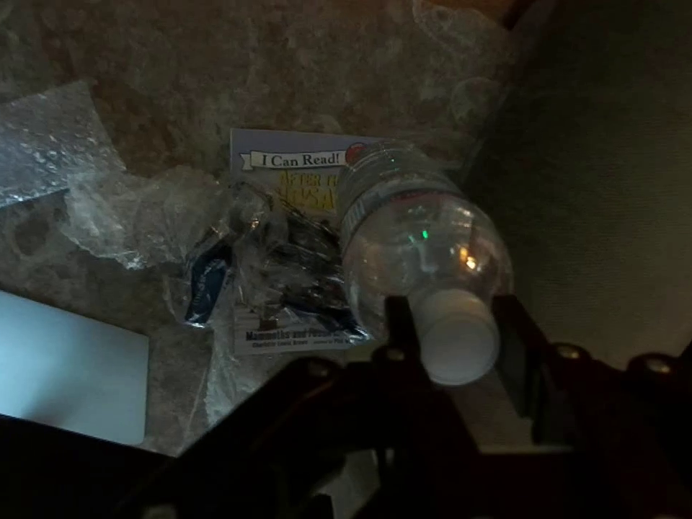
I need the actual distance from the surface at (226, 21) to the surface at (230, 49), not the on-screen one. A rough figure will do. Don't use digits.
Two centimetres
dist the book at (297, 159) to the surface at (520, 86)? A rough figure will do. Don't use digits.
Twenty-one centimetres
How distant is the surface at (43, 142) from the surface at (400, 194)? A rough figure will do. Don't use digits.
Forty centimetres
i need the depth for the book at (297, 159)
A rough figure will do. Don't use digits.
Fifty centimetres
